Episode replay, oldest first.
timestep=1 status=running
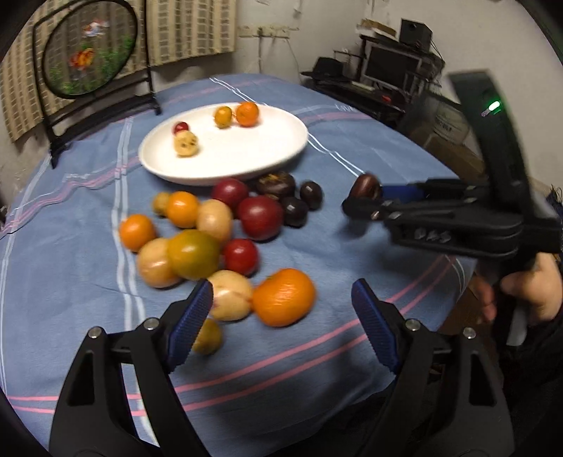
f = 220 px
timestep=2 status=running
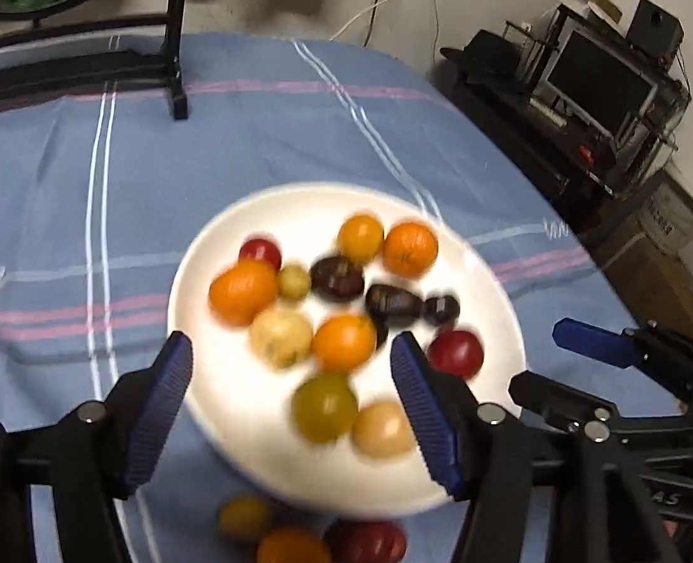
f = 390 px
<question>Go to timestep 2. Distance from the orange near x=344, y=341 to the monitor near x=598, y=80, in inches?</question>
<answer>58.2</answer>
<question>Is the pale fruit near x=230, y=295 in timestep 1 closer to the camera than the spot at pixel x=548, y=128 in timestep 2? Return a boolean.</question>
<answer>true</answer>
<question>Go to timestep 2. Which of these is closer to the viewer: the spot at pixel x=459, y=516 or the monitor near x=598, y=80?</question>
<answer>spot at pixel x=459, y=516</answer>
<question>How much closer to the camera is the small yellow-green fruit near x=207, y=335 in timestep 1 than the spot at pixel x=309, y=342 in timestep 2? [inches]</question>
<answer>4.0</answer>
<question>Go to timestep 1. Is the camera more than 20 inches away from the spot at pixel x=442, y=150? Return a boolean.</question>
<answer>true</answer>
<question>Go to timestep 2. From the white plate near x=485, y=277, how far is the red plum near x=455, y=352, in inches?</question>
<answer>3.9</answer>
